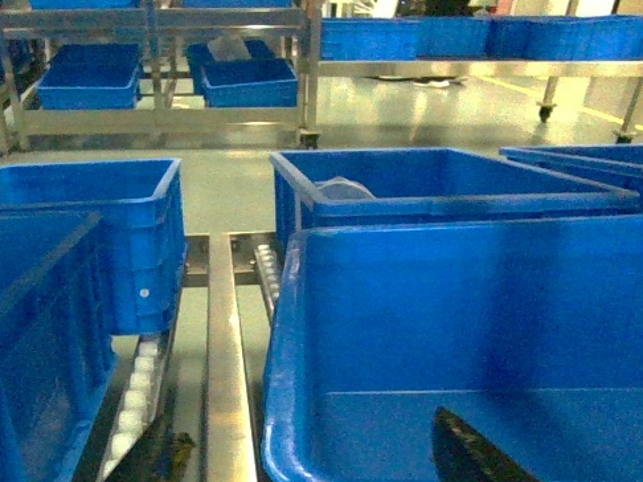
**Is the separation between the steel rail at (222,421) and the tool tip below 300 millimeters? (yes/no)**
No.

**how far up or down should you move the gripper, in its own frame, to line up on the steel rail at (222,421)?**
239 millimeters down.

